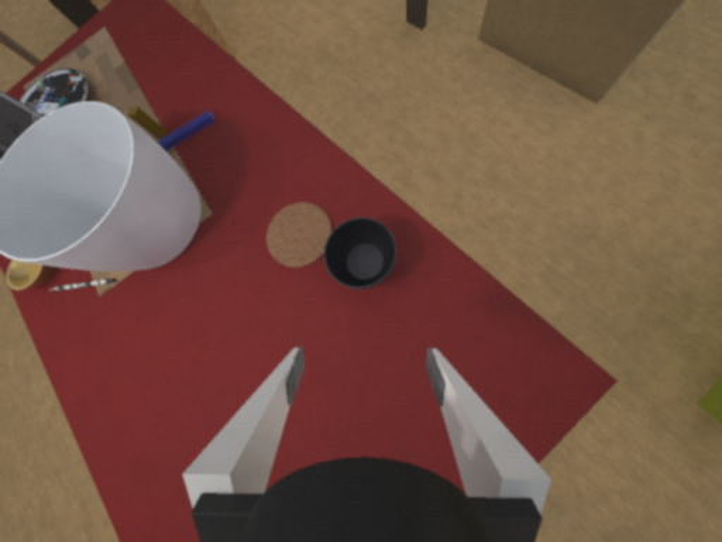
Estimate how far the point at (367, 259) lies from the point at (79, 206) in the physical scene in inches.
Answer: 19 inches.
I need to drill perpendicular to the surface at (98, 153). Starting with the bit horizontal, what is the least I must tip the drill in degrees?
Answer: 9°.
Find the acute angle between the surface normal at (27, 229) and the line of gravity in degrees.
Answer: 86°.
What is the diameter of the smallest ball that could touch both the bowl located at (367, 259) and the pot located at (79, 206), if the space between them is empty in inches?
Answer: 9 inches.
